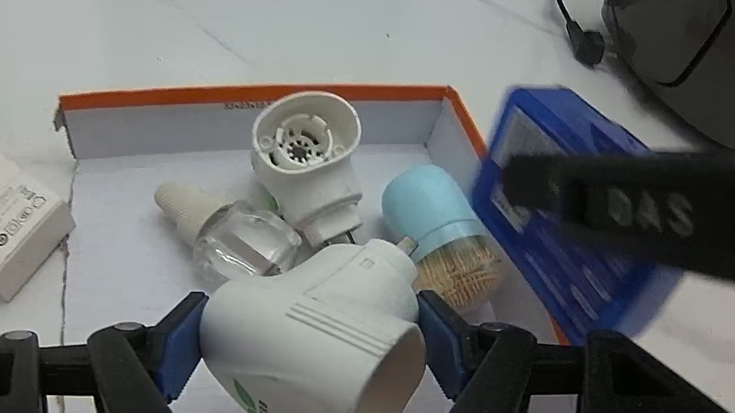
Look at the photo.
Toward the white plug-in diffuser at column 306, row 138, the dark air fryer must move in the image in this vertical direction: down.
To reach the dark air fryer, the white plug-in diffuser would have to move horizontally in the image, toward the right.
